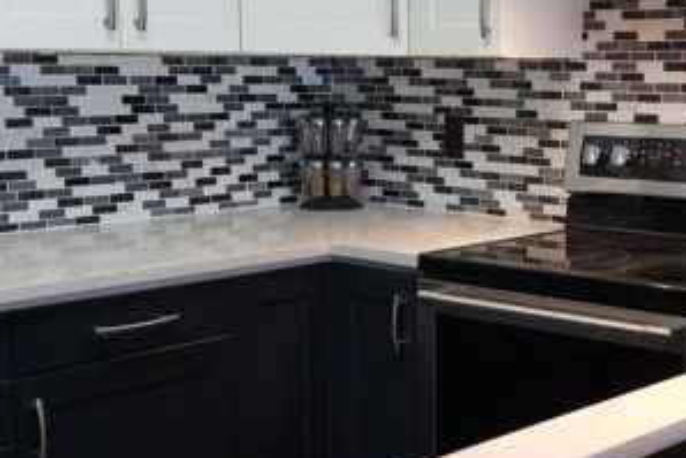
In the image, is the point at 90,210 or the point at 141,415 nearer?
the point at 141,415

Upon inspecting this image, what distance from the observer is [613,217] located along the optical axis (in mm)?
3134

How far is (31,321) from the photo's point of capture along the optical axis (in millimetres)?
2542

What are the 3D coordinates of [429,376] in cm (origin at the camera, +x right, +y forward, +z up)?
(19, 290, -33)

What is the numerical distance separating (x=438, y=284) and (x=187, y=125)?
1045mm

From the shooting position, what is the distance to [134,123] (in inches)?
136

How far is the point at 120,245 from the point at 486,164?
40.7 inches

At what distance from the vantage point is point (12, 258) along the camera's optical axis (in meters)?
2.85

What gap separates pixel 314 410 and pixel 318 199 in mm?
782

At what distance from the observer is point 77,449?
2.65m

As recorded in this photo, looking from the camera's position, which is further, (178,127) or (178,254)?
(178,127)

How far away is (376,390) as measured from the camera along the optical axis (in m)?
3.05

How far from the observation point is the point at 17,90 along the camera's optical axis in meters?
3.21

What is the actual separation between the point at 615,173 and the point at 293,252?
0.80m

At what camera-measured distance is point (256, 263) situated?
2.93m

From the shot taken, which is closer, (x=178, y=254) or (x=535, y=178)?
(x=178, y=254)

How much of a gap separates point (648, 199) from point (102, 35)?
4.26ft

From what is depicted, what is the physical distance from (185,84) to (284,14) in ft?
1.52

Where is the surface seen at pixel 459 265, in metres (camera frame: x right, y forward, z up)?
(0.25, 2.79, -0.08)

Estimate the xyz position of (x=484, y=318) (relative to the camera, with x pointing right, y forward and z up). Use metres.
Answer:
(0.30, 2.73, -0.19)

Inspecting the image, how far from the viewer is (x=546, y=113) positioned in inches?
133
